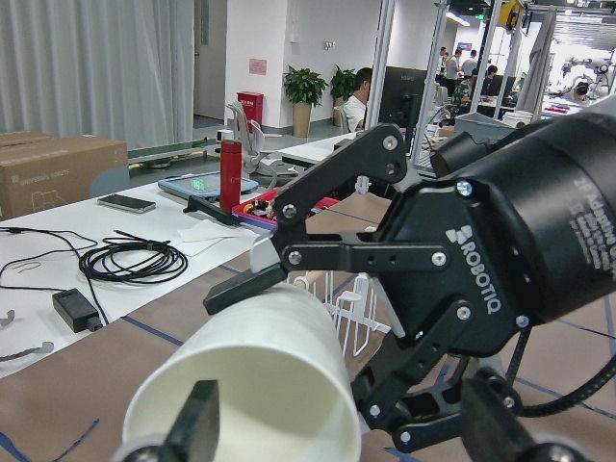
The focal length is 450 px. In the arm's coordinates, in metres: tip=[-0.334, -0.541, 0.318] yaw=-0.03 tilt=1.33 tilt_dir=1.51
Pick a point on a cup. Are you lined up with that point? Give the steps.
Cup: at (315, 423)
Going straight down, the gripper lands at: (345, 392)
Gap right in the picture: about -0.006 m
Gap up in the picture: about 0.030 m, after correcting for the viewing angle (in raw pixels, the point is below the landing spot)
Picture right, in the arm's axes = (cos(yaw), sin(yaw)) = (cos(-0.03), sin(-0.03)) = (1.000, -0.030)
Picture up, in the arm's axes = (-sin(yaw), cos(yaw)) = (0.030, 1.000)
Move = gap right * picture right + gap up * picture up = -0.006 * (1.000, -0.030) + 0.030 * (0.030, 1.000) = (-0.005, 0.030) m
Target = tip + move = (-0.334, -0.541) + (-0.005, 0.030) = (-0.339, -0.511) m
Length of the move = sqrt((-0.005)^2 + 0.030^2) = 0.030 m
Lined up (within 0.02 m)? 0.030 >= 0.02, so no
